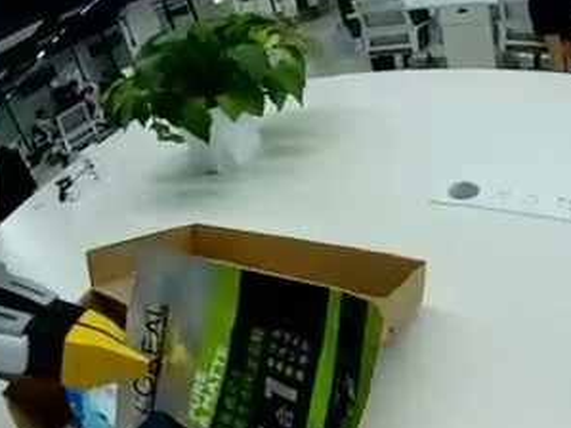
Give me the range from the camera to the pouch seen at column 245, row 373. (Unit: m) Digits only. 0.149
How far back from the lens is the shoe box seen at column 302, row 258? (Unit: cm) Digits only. 39.6
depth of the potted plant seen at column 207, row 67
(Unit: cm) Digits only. 63.2
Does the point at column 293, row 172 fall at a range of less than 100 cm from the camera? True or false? true
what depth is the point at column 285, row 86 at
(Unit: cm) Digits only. 67.4
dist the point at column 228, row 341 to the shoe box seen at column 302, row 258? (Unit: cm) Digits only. 24.1
